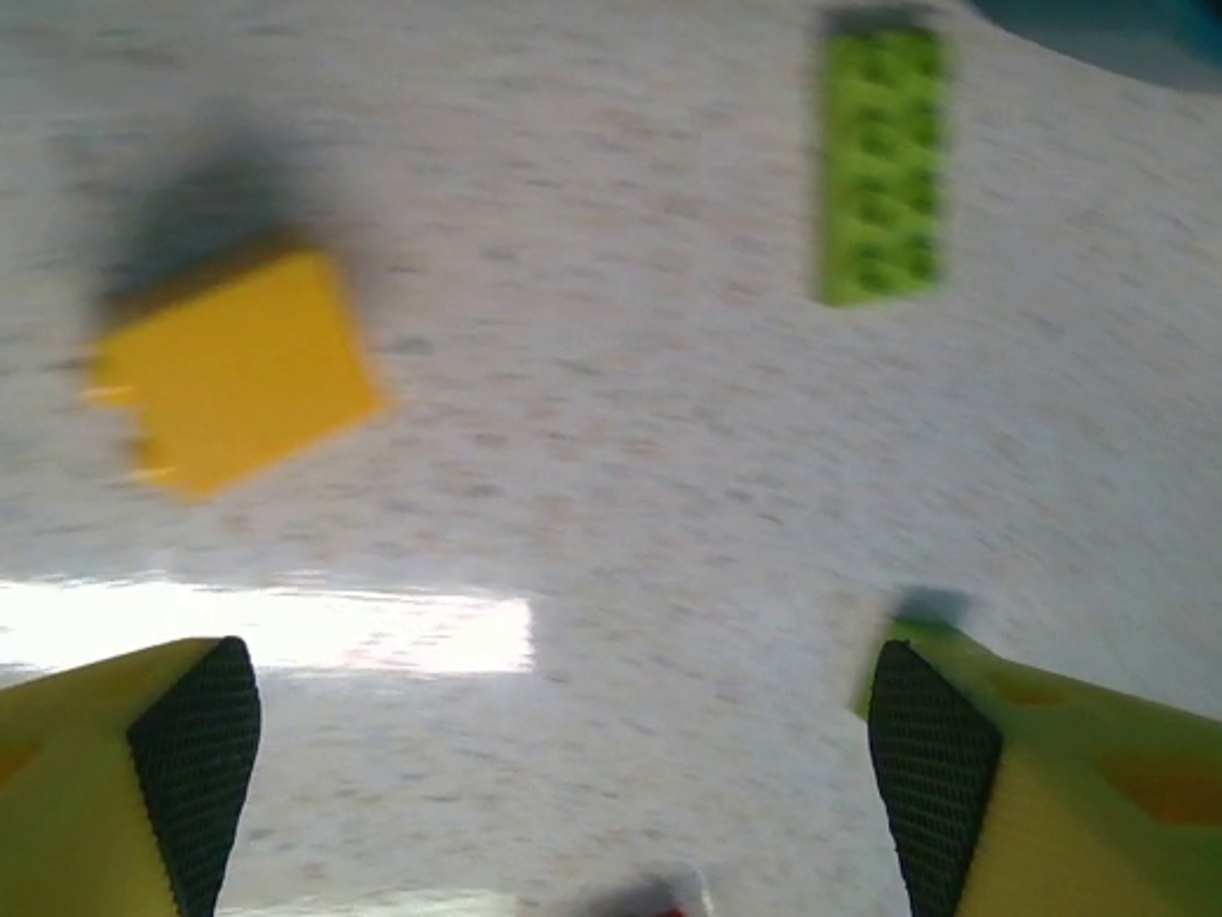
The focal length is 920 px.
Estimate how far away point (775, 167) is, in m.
0.215
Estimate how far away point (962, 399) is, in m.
0.259
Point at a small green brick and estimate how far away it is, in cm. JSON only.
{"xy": [883, 78], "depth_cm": 20.8}
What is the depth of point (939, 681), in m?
0.078
